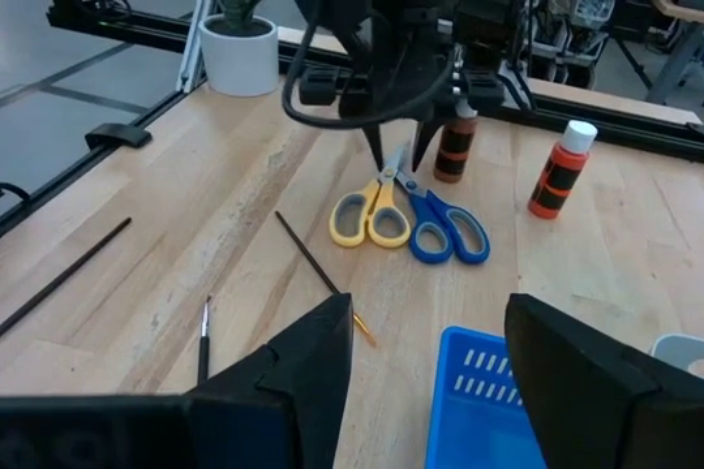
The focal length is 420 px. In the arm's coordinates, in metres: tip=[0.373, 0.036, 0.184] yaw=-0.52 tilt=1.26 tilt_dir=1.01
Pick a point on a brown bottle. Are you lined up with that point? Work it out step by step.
Brown bottle: pixel (453, 150)
Going straight down, the gripper lands: below the image
Offset right in the image ≈ 0.070 m
Offset up in the image ≈ 0.321 m
Image right, in the arm's axes = (cos(yaw), sin(yaw)) = (cos(-0.52), sin(-0.52)) = (0.868, -0.497)
Image up, in the arm's axes = (-sin(yaw), cos(yaw)) = (0.497, 0.868)
Move = offset right × image right + offset up × image up = 0.070 × (0.868, -0.497) + 0.321 × (0.497, 0.868) = (0.220, 0.244) m
Goal = tip + move = (0.373, 0.036) + (0.220, 0.244) = (0.593, 0.280) m
Distance to move = √(0.220² + 0.244²) = 0.329 m
Lined up (within 0.02 m)? 0.329 ≥ 0.02, so no
